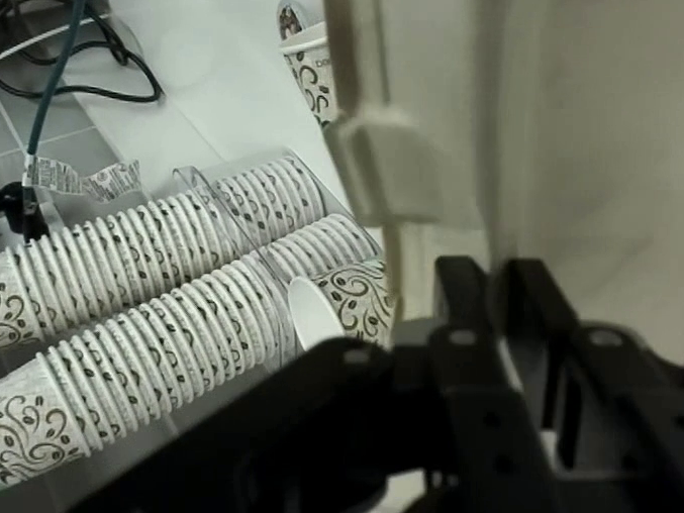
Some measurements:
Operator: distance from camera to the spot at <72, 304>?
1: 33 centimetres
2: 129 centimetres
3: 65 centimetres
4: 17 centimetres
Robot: 3: 65 centimetres
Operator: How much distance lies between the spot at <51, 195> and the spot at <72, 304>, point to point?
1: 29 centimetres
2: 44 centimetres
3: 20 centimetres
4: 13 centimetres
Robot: 3: 20 centimetres
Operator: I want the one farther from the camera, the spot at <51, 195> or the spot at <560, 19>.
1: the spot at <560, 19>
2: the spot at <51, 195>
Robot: 2: the spot at <51, 195>
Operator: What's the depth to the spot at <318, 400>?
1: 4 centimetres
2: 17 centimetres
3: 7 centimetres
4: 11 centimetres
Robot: 4: 11 centimetres
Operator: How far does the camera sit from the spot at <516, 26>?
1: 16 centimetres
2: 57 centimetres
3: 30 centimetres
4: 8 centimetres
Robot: 1: 16 centimetres
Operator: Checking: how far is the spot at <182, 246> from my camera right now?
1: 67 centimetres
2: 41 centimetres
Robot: 1: 67 centimetres
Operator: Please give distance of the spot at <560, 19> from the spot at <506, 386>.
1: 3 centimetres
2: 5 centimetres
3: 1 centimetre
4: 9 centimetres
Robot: 4: 9 centimetres
